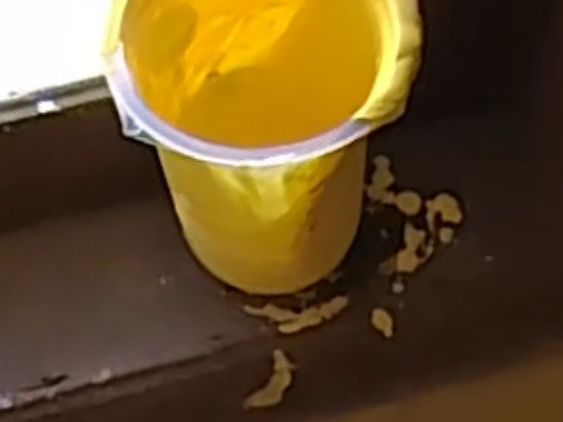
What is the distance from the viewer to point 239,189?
0.360m

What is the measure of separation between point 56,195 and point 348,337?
0.459 ft

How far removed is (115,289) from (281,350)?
0.069 m

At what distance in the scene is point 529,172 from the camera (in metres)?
0.467

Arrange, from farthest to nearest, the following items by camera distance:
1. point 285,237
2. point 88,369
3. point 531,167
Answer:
point 531,167 > point 88,369 > point 285,237

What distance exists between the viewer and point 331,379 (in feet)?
1.479

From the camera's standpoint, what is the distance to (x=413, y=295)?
44.2 cm

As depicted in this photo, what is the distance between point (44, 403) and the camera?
0.421m

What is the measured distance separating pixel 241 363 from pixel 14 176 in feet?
0.428

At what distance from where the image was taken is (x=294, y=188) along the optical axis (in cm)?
35.9

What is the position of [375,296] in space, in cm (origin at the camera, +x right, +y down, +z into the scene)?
(3.5, 3.2, 44.3)

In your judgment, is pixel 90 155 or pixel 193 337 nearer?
pixel 193 337

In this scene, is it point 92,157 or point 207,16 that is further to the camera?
point 92,157

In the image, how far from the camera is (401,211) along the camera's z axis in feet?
1.523

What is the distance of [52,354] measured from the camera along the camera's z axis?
43.5cm

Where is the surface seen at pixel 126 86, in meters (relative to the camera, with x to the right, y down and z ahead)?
(-0.046, -0.037, 0.348)

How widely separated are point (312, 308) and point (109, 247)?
0.089 metres

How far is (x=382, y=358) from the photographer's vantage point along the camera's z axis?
1.471 ft

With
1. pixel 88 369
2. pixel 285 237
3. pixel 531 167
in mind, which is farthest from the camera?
pixel 531 167

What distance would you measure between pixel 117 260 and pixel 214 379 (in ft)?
0.211

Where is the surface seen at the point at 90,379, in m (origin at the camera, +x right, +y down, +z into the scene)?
(-0.068, 0.060, 0.420)

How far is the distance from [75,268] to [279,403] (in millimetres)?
97

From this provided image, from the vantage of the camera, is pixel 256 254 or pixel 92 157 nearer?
pixel 256 254
